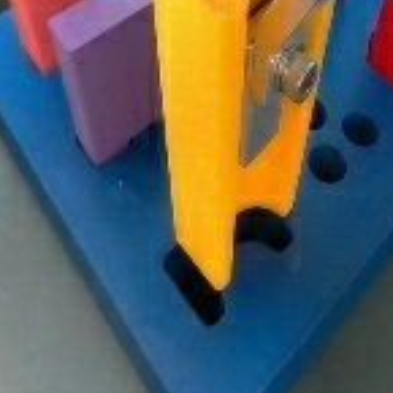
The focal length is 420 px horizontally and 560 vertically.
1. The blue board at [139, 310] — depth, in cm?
16.8 centimeters.
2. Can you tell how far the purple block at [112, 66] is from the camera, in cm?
18.0 centimeters.
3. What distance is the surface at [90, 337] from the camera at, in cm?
21.7 centimeters.
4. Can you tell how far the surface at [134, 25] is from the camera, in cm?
17.8 centimeters.
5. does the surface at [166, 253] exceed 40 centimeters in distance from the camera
No.
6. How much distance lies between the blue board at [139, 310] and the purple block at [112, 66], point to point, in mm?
77 millimeters.
